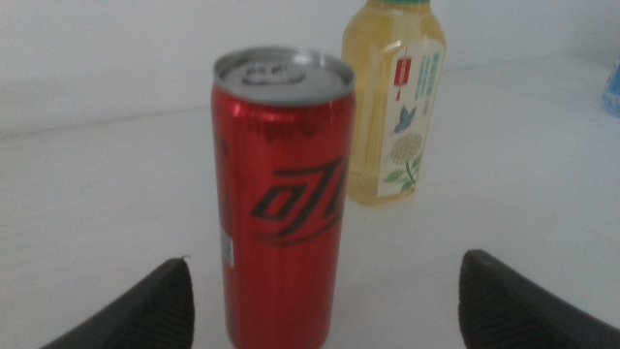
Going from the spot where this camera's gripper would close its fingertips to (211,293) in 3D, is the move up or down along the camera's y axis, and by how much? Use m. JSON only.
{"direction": "down", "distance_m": 0.041}

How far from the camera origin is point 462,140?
43.9 cm

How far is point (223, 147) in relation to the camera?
162 millimetres

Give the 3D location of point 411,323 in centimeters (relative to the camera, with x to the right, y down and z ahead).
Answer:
(5.5, 8.3, 24.9)

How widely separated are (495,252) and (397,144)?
10.0 centimetres

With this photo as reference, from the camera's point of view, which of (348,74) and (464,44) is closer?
(348,74)

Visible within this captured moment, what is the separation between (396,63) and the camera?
0.921 feet

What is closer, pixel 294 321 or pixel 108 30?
pixel 294 321

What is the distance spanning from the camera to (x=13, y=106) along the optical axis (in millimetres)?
415

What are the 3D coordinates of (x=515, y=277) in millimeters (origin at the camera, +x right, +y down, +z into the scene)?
(45, 22, 98)

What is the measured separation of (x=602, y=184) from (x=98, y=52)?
47.3 centimetres

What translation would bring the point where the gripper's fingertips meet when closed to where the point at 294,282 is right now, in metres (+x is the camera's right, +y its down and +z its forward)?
(-0.013, 0.018, 0.073)

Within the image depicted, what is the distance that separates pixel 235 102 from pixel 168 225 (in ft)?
0.621

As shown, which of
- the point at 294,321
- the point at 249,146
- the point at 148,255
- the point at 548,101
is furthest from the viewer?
the point at 548,101

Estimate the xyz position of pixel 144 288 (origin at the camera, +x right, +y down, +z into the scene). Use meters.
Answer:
(-0.037, 0.024, 0.096)

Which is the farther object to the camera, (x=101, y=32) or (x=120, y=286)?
(x=101, y=32)

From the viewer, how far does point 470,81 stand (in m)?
0.577

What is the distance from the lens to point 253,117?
149 millimetres

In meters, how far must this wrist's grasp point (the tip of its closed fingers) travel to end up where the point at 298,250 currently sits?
0.062

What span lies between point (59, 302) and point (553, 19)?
0.706 m

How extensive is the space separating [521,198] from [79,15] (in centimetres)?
41.5

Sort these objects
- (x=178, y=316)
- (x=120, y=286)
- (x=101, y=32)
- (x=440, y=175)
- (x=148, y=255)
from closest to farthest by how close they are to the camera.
(x=178, y=316) → (x=120, y=286) → (x=148, y=255) → (x=440, y=175) → (x=101, y=32)

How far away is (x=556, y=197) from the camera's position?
1.183ft

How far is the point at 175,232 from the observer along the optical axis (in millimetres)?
307

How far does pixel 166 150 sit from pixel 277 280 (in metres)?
0.254

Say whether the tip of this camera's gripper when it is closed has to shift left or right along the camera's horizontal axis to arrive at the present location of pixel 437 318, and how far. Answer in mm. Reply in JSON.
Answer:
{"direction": "right", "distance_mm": 67}

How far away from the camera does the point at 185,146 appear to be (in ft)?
1.338
